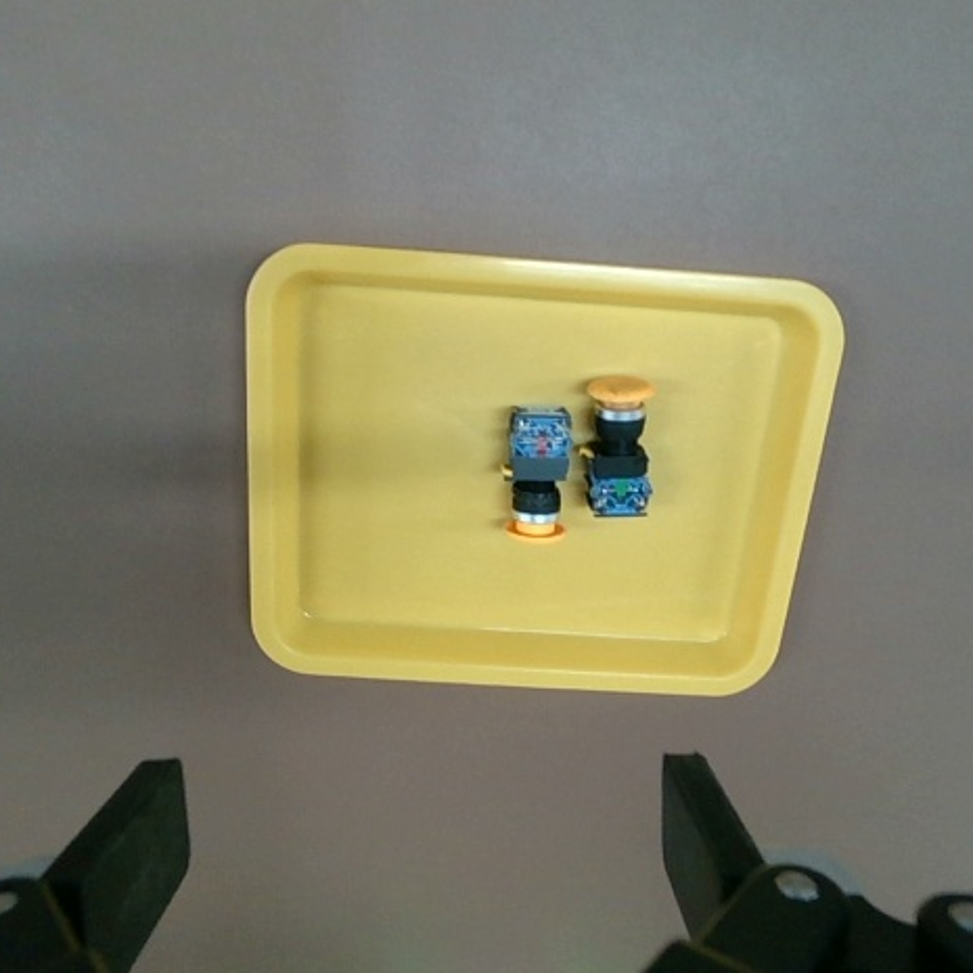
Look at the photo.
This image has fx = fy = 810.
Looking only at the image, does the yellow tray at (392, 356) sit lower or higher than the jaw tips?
Higher
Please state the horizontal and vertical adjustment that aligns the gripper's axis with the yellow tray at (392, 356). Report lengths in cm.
Left by 4 cm and up by 9 cm
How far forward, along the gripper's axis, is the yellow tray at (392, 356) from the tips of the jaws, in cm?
33 cm
